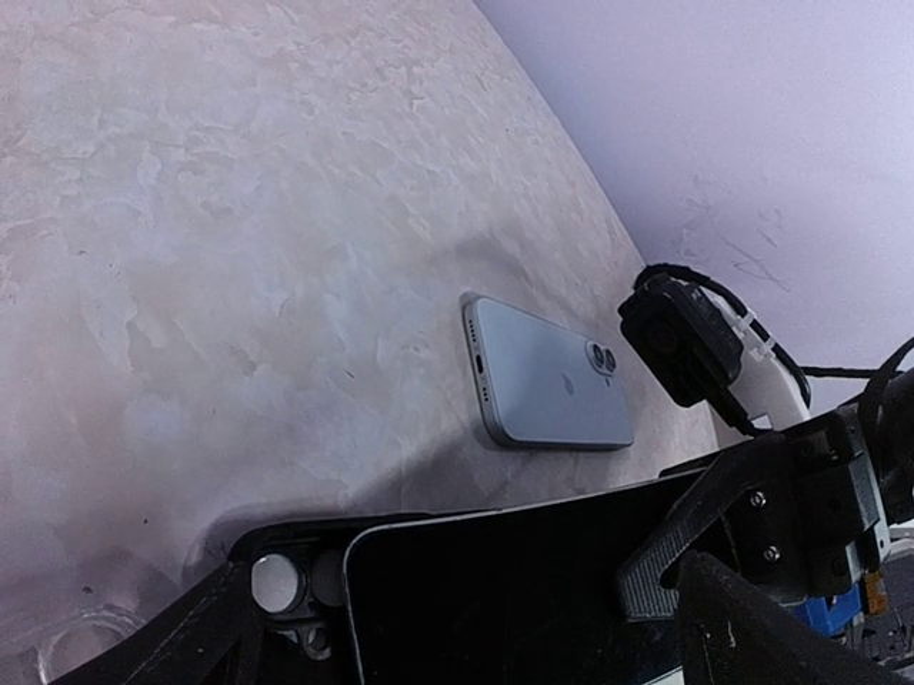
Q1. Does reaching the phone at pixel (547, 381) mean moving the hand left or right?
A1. right

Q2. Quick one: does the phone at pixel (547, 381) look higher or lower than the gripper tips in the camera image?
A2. higher

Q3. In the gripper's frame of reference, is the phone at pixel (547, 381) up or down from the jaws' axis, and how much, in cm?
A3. 4.0 down

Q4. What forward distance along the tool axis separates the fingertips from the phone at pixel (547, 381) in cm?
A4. 15.4

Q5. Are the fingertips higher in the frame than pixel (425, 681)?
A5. yes

